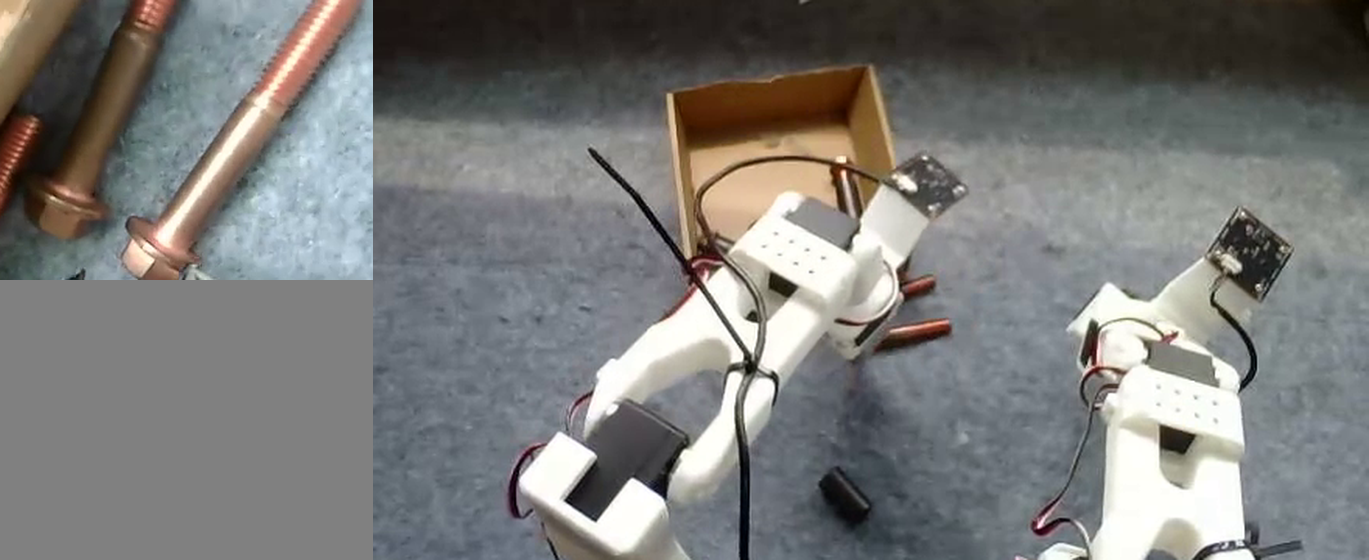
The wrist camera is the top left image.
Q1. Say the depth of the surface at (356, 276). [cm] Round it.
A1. approximately 15 cm

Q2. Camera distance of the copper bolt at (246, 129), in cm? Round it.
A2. approximately 13 cm

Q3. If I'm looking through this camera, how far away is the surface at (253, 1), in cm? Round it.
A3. approximately 13 cm

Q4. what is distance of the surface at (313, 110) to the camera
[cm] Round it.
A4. approximately 14 cm

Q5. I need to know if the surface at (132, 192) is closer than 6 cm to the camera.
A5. no

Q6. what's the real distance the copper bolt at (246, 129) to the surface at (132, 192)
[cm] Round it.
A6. approximately 3 cm

